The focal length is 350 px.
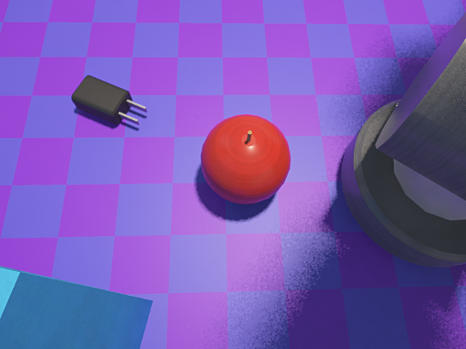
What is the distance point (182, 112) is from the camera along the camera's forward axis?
0.959 feet

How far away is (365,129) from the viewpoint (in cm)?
25.3

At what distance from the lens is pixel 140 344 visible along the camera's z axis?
227 mm

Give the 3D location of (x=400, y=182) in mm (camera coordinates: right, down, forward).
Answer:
(113, 6, 237)

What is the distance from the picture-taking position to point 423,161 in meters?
0.179

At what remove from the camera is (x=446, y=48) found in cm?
18.3

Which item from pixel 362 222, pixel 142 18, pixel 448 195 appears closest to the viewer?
pixel 448 195

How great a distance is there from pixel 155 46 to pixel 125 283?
0.205 meters

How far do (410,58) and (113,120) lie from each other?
0.880 feet

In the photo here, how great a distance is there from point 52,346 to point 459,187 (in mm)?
191

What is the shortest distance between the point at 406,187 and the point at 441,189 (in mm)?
26

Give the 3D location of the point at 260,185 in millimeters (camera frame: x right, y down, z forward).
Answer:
(17, 7, 222)

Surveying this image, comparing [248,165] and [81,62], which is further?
[81,62]

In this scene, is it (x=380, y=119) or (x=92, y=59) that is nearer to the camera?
(x=380, y=119)

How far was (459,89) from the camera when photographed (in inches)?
5.91

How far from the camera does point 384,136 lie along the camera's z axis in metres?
0.203

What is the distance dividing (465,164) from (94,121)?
0.840ft

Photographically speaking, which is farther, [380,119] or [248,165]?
[380,119]

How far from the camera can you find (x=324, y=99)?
302 millimetres

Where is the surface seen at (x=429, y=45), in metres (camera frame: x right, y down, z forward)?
(0.184, -0.121, 0.328)

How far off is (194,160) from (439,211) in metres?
0.174

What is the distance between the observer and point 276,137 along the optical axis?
0.227 m

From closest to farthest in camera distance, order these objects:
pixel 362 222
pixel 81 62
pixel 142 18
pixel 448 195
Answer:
1. pixel 448 195
2. pixel 362 222
3. pixel 81 62
4. pixel 142 18
